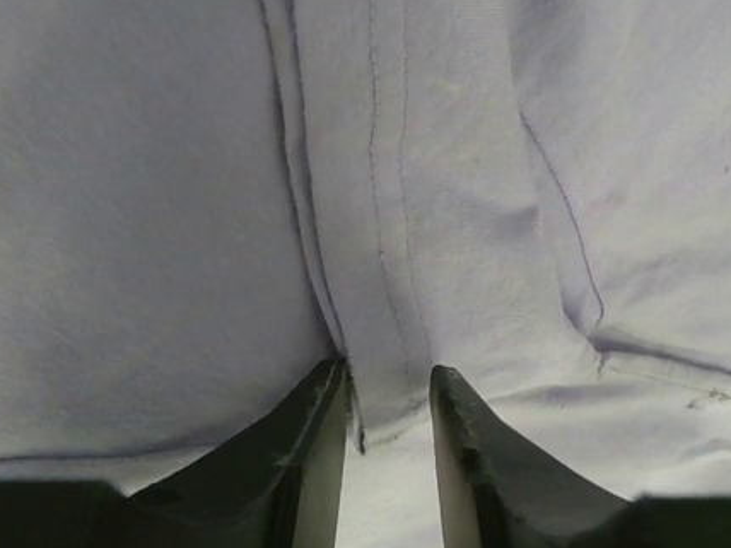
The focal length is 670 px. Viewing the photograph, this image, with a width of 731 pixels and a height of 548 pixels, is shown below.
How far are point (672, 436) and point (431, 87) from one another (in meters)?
0.208

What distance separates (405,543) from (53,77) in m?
0.174

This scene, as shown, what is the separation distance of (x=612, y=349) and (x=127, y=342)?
0.154 meters

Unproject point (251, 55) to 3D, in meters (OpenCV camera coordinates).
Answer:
(-0.020, -0.039, 0.123)

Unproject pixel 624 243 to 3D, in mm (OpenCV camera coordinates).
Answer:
(77, -9, 196)

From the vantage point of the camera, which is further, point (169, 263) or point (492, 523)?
point (169, 263)

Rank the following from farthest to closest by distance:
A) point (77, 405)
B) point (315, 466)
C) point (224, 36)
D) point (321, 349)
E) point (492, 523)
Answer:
point (321, 349) → point (77, 405) → point (224, 36) → point (315, 466) → point (492, 523)

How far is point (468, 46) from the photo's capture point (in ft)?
0.443

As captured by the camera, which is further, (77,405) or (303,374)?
(303,374)

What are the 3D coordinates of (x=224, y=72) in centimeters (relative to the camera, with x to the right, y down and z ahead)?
(-2.5, -3.6, 12.2)

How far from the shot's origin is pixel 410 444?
0.187m

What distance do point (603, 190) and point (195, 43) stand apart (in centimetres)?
11.3

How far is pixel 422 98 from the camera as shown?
13.6 centimetres

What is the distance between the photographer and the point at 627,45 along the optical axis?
0.156 metres

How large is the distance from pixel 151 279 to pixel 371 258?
0.047 metres

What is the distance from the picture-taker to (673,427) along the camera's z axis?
0.884 feet

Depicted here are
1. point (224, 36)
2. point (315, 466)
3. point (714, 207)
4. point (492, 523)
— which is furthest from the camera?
point (714, 207)

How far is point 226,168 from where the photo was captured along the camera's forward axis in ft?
0.430

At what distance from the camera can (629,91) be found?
163 mm

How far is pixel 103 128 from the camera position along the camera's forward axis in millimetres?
118

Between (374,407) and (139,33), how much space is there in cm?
9.9

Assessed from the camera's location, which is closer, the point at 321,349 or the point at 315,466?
the point at 315,466

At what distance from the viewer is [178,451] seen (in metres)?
0.158
